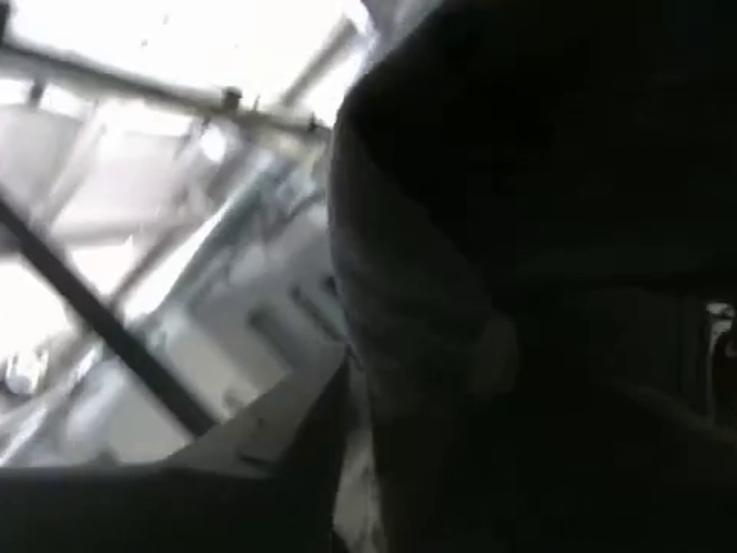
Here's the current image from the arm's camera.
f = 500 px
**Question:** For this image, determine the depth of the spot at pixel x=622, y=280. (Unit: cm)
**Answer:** 10.1 cm

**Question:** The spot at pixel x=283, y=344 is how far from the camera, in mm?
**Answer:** 5253 mm

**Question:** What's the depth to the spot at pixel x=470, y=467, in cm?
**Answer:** 9.0 cm

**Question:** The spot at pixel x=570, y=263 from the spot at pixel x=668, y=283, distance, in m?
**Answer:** 0.022 m

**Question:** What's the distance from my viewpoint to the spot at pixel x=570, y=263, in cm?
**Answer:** 10.1 cm

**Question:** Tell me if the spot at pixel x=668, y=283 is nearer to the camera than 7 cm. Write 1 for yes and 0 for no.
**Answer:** 0

